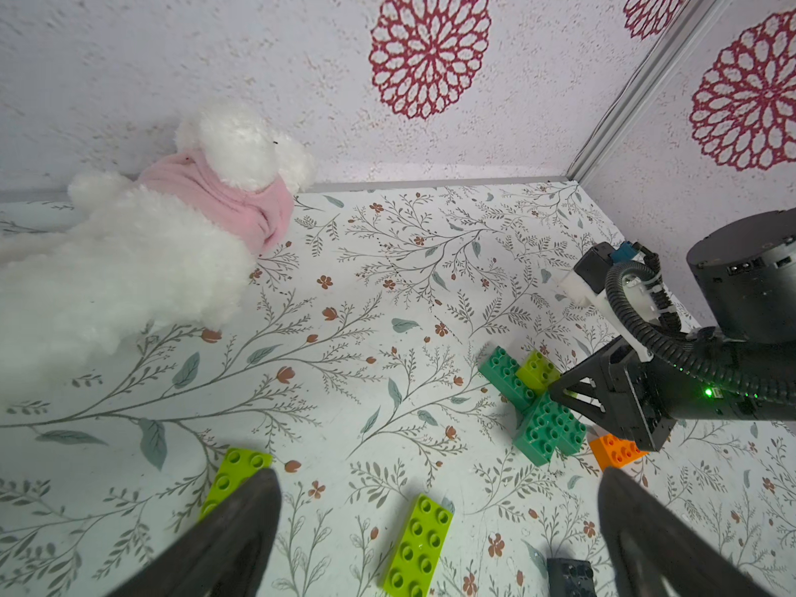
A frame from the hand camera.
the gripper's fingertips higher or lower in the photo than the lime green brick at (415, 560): higher
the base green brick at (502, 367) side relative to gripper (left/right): right
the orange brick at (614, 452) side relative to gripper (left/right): right
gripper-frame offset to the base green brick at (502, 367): 6.6 cm right, then 15.2 cm down, then 24.1 cm forward
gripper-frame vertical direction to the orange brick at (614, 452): down
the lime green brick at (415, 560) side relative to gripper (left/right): left
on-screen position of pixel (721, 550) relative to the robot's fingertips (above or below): below
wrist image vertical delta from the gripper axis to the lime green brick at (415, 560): 19.2 cm down
